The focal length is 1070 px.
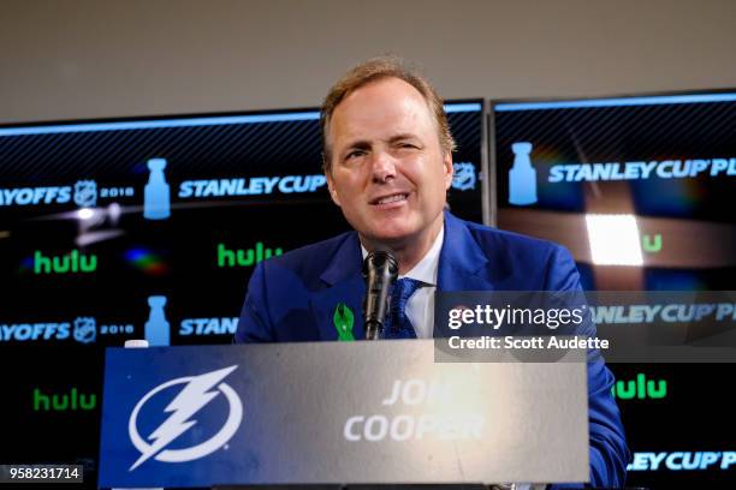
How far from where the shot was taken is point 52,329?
12.6 feet

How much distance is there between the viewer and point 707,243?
358 centimetres

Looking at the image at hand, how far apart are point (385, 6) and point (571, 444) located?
3063 millimetres

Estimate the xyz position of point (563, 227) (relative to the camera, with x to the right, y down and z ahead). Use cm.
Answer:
(67, -6, 365)

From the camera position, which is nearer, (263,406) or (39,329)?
(263,406)

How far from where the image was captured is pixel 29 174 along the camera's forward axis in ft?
12.9

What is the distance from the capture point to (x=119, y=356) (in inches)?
54.0

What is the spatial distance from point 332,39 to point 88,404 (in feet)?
5.40

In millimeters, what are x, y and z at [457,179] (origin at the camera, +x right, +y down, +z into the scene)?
(310, -226, 3691)

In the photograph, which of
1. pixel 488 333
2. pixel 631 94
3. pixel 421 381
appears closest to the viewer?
pixel 421 381

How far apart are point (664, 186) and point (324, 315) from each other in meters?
1.84

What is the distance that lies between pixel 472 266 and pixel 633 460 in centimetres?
158

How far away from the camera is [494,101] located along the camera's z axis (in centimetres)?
373

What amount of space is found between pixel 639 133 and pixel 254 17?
1.55m

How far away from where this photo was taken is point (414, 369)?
1325mm

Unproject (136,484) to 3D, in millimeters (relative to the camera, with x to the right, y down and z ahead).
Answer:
(-283, 293, 1306)

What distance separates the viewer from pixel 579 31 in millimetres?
3973

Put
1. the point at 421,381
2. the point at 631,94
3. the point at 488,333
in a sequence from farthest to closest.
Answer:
1. the point at 631,94
2. the point at 488,333
3. the point at 421,381

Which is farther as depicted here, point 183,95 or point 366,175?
point 183,95

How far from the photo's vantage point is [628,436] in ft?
11.7

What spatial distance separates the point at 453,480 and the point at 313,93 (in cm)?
296

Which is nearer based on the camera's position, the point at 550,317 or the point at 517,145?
the point at 550,317

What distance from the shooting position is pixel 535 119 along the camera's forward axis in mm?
3730
